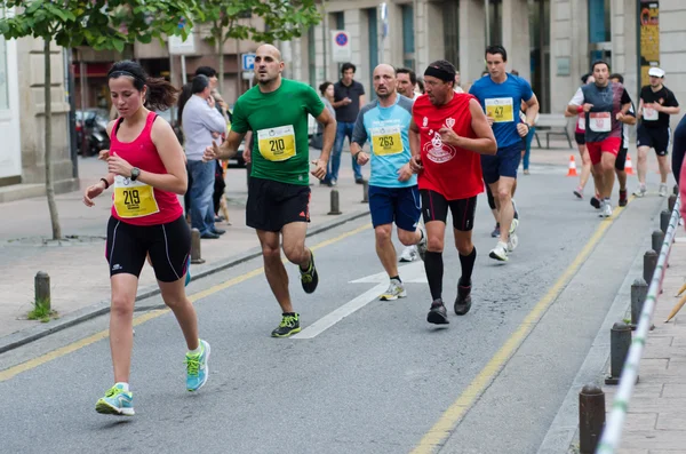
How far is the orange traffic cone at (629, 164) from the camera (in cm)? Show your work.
Edges: (627, 153), (631, 175)
Physical size ≈ 40.1 cm
Size in the image = sqrt((631 - 627)^2 + (175 - 153)^2) = 22 px
Focal length ≈ 1370 px
Distance = focal length * physical size / size in the image = 1370 * 40.1 / 22 = 2497.1 cm
